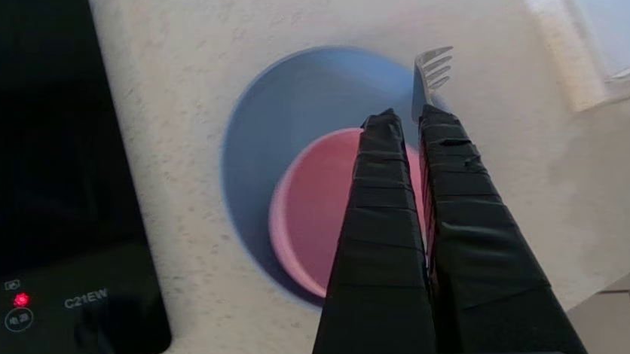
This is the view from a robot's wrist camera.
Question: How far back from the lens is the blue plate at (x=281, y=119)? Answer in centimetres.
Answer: 35.1 centimetres.

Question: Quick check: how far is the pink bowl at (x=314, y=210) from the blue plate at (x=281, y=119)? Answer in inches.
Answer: 3.3 inches.

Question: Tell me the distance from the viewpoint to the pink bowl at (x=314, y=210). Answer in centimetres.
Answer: 30.1 centimetres.

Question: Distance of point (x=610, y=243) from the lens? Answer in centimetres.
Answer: 44.6 centimetres.

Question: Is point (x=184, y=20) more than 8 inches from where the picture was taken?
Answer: Yep.

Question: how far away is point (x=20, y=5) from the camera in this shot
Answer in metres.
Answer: 0.318 metres.

